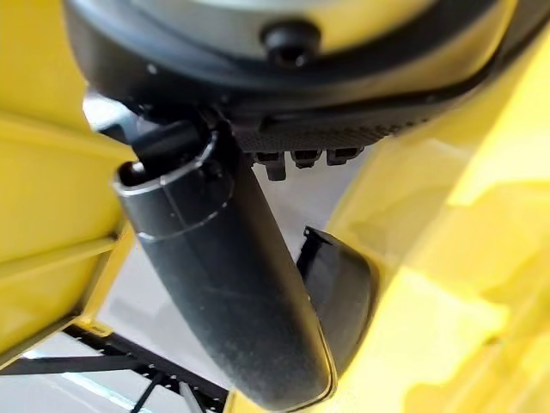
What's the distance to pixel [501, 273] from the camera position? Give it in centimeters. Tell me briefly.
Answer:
Seen from the camera, pixel [501, 273] lies at a depth of 13 cm.
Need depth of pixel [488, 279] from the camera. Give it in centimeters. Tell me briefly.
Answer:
Relative to the camera, pixel [488, 279] sits at a depth of 13 cm.
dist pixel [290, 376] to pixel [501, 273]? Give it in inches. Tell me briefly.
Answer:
Pixel [501, 273] lies at a distance from pixel [290, 376] of about 5 in.
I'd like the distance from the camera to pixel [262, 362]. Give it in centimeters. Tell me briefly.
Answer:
The estimated depth of pixel [262, 362] from the camera is 7 cm.
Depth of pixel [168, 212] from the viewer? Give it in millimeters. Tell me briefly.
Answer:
Looking through the camera, pixel [168, 212] is about 54 mm away.
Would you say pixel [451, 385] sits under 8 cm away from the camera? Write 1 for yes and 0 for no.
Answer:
0
